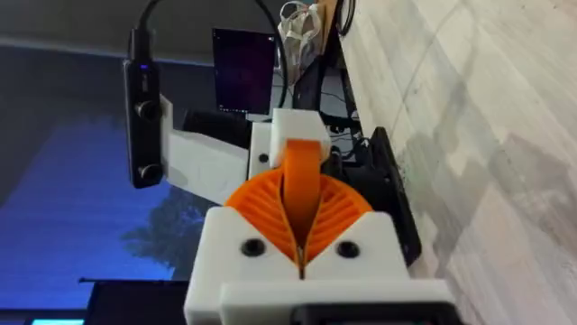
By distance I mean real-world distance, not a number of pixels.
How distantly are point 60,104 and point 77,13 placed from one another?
0.779m

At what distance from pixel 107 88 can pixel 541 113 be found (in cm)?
312.4

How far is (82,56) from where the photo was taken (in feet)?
9.562

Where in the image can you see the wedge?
(302, 184)

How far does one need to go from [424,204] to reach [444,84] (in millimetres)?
131

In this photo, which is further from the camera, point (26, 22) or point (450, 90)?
point (26, 22)

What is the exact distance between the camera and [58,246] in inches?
80.89

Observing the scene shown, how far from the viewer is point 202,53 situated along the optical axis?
3021mm

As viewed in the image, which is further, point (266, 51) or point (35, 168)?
point (35, 168)

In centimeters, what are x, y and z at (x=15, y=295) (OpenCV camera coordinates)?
(-158.7, 79.1, 189.0)

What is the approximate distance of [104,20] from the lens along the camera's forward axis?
276.1 centimetres

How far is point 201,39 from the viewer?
2915mm

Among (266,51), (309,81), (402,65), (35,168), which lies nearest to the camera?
(402,65)

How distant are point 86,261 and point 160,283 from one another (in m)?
0.693

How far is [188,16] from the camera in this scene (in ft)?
9.062

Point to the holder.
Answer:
(293, 135)

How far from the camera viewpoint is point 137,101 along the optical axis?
279mm

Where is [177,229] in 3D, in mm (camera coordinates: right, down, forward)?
(-786, 490, 2246)

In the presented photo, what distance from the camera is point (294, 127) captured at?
0.249 m
